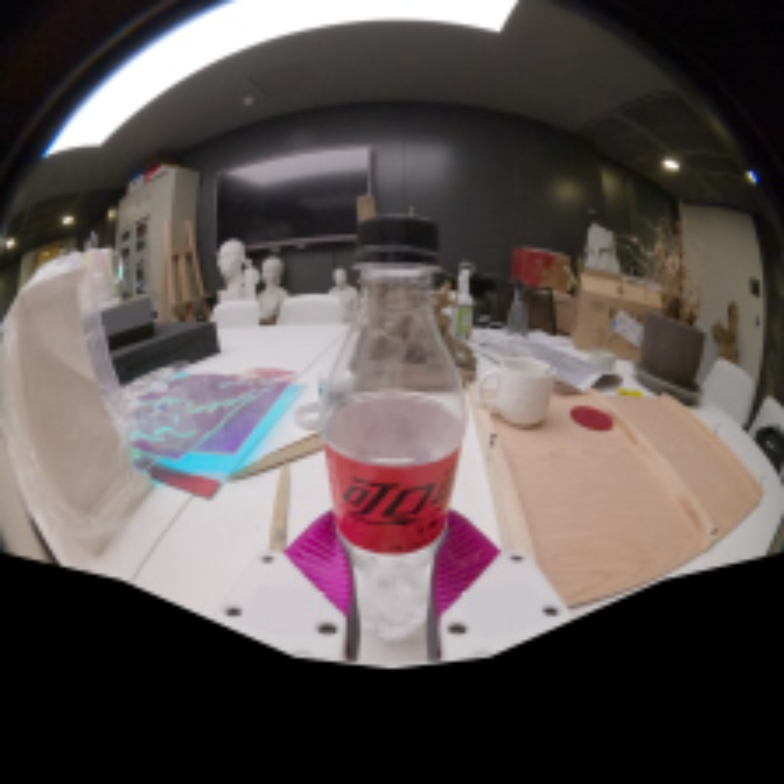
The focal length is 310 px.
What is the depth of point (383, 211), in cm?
220.3
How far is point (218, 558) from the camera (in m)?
0.212
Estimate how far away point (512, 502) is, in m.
0.266
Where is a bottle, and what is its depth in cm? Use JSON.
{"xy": [393, 425], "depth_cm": 8.1}
